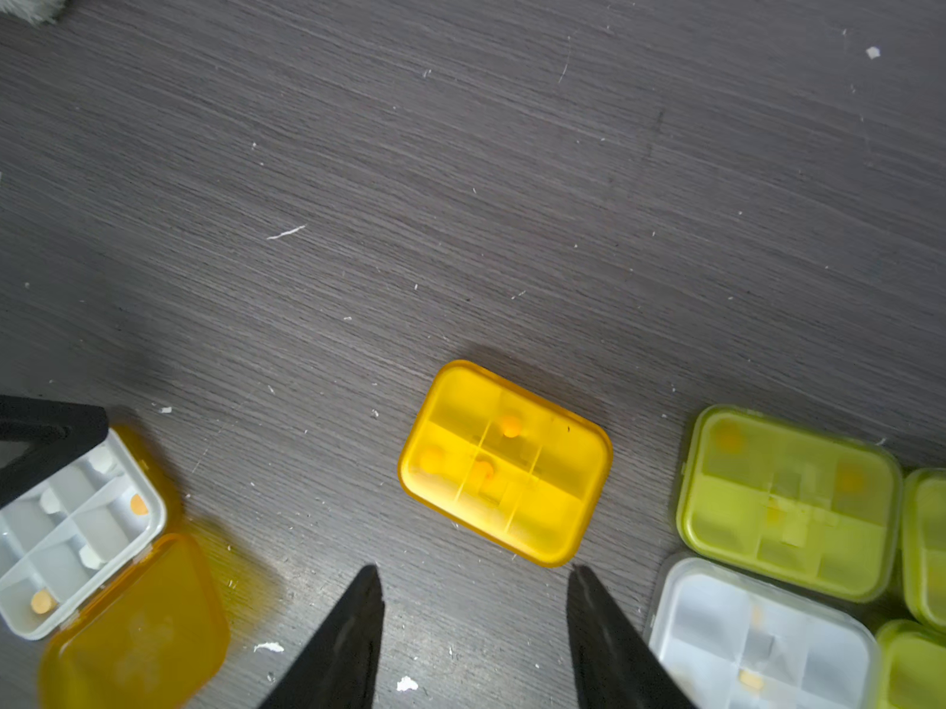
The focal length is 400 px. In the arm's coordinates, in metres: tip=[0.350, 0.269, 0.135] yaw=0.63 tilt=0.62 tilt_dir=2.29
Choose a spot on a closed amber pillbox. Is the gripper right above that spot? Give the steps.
Closed amber pillbox: pixel (504, 459)
Going straight down, the gripper lands at: (504, 503)
Error right in the image ≈ 0.001 m
Error up in the image ≈ 0.019 m
Image right, in the arm's axes = (cos(yaw), sin(yaw)) = (cos(0.63), sin(0.63)) = (0.808, 0.589)
Image up, in the arm's axes = (-sin(yaw), cos(yaw)) = (-0.589, 0.808)
Move = error right × image right + error up × image up = 0.001 × (0.808, 0.589) + 0.019 × (-0.589, 0.808) = (-0.010, 0.016) m
Target = tip + move = (0.350, 0.269) + (-0.010, 0.016) = (0.340, 0.285) m
Distance to move = √((-0.010)² + 0.016²) = 0.019 m
Lined up (within 0.02 m)? 0.019 < 0.02, so yes
